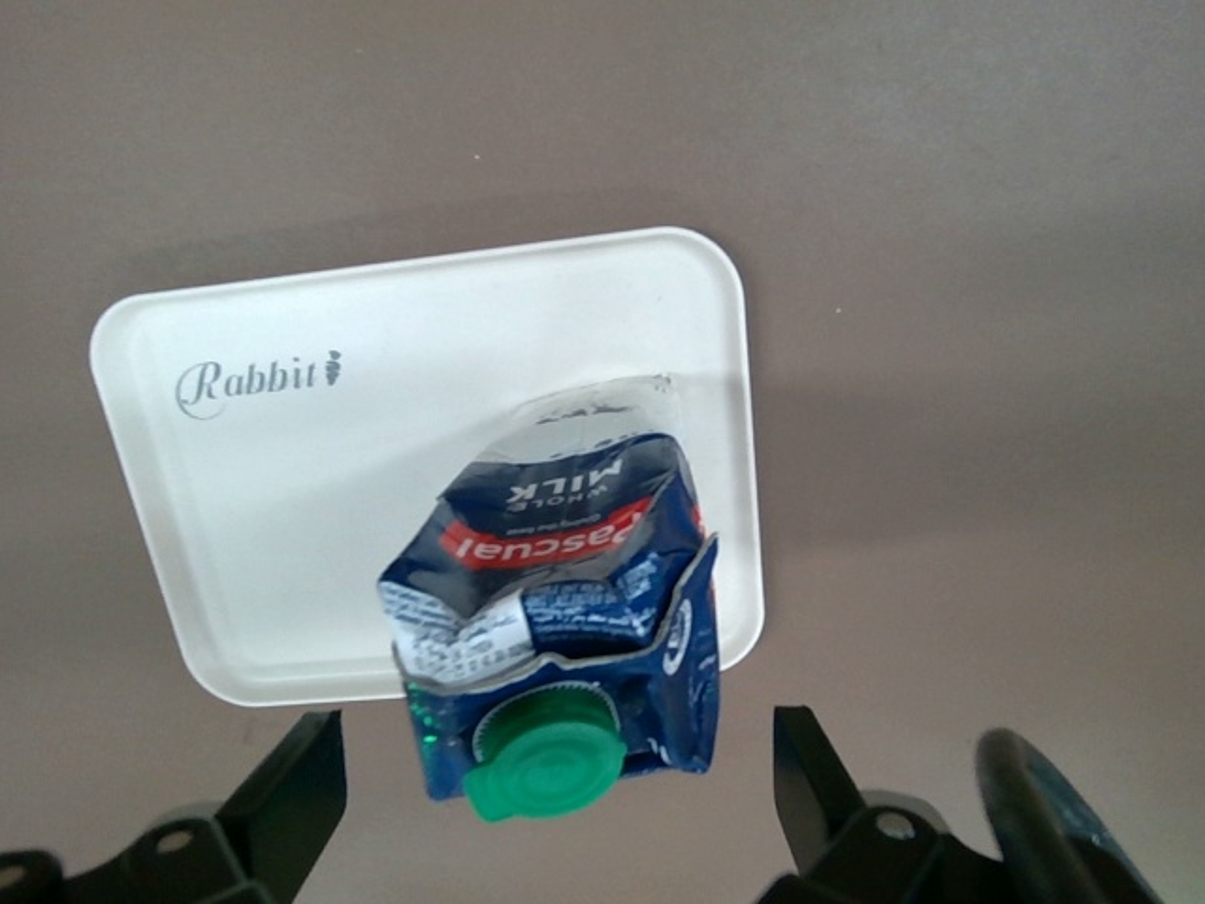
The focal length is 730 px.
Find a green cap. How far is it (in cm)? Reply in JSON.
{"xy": [550, 748], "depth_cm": 15.0}
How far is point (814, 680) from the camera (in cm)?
38.1
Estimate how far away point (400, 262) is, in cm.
32.3
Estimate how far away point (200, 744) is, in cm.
41.2
